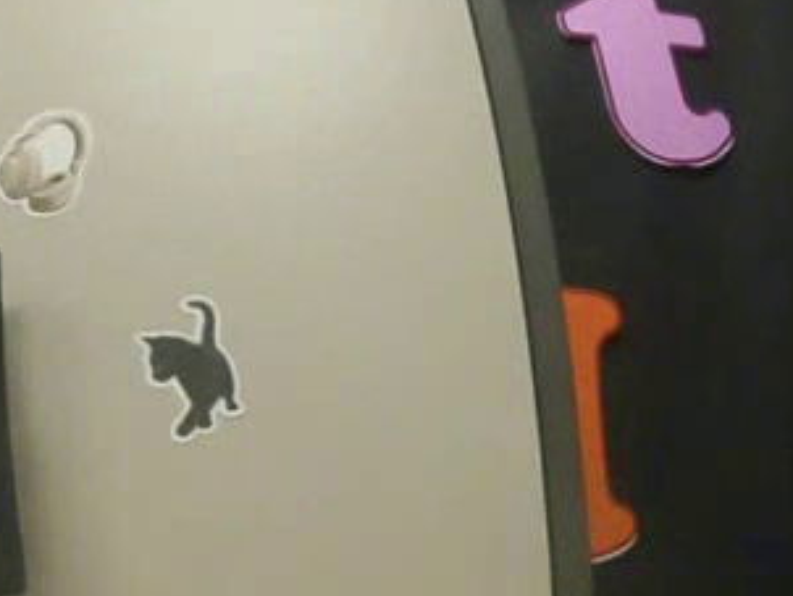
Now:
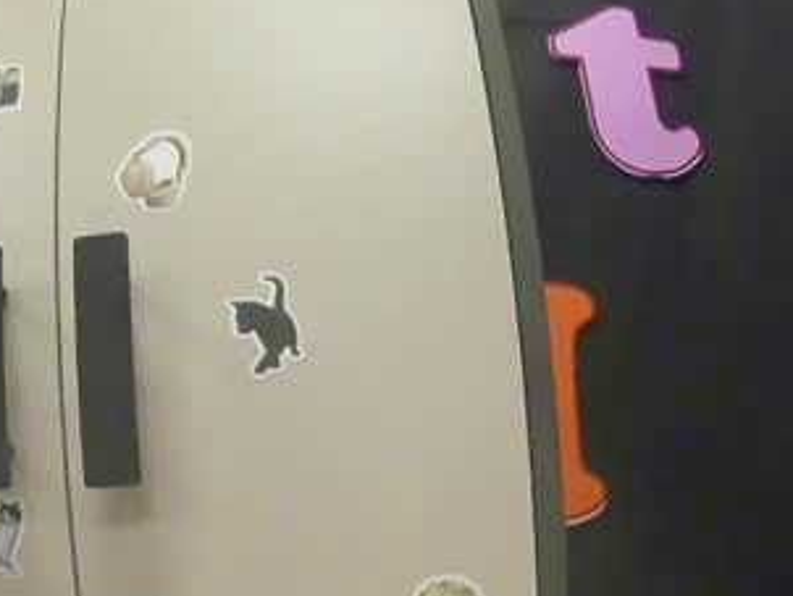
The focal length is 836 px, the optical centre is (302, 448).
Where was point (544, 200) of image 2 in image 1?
[559, 194]
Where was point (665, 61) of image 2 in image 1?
[687, 38]
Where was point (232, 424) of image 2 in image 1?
[154, 491]
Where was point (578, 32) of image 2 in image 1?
[590, 8]
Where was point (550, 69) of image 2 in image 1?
[560, 48]
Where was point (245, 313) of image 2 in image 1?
[162, 352]
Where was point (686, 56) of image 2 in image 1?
[709, 32]
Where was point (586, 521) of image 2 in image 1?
[615, 558]
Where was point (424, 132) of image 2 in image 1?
[396, 100]
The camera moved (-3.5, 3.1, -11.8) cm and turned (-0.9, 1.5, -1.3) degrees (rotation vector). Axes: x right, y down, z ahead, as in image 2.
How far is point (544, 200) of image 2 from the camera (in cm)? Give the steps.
Match in image 1: (559, 194)
Lens distortion: too large to triangulate
Depth by eye ≈ 97.0 cm
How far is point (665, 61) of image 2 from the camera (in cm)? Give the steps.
Match in image 1: (687, 38)
Lens distortion: too large to triangulate
Depth by eye ≈ 95.0 cm
